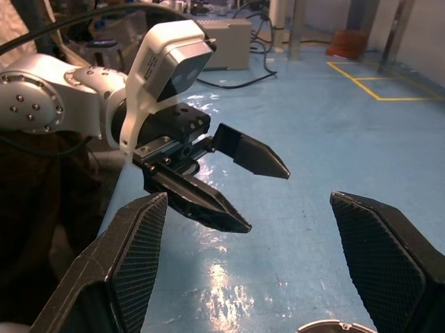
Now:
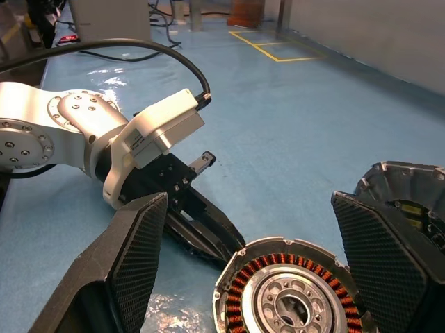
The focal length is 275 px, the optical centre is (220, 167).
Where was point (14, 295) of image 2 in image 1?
hidden
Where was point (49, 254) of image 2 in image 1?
hidden
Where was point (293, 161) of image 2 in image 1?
hidden
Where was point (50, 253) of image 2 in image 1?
hidden
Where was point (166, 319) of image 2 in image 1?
out of view
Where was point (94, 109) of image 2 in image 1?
moved
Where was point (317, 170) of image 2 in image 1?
hidden
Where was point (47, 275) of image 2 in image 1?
hidden
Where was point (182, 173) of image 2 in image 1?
moved
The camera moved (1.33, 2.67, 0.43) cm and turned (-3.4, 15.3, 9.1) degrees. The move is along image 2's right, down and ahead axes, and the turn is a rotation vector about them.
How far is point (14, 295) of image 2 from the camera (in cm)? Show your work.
Match in image 1: hidden, so can't triangulate
Depth: about 18.7 cm
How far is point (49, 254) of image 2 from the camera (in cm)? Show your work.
Match in image 1: hidden, so can't triangulate
Depth: about 21.1 cm
